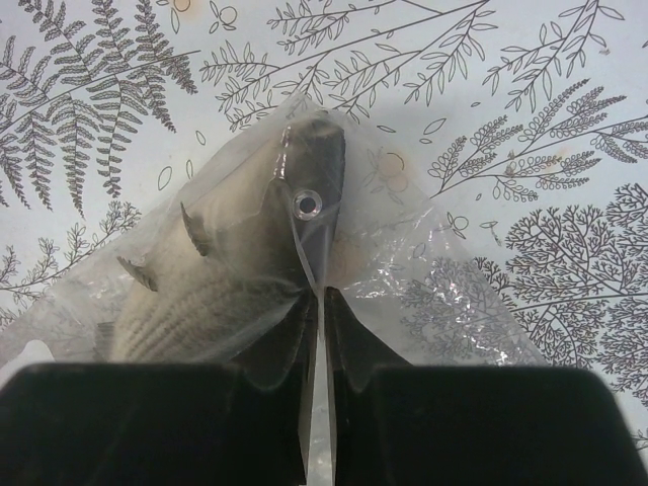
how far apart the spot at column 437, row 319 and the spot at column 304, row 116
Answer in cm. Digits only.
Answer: 10.3
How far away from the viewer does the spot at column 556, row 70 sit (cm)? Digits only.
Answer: 13.8
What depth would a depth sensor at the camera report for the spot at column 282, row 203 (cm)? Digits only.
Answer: 14.5
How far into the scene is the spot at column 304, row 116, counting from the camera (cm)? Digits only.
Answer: 15.8
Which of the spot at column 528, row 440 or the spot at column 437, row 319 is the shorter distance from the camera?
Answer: spot at column 528, row 440
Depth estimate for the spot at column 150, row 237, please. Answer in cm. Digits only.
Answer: 18.8
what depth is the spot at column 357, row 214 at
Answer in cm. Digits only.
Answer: 16.6
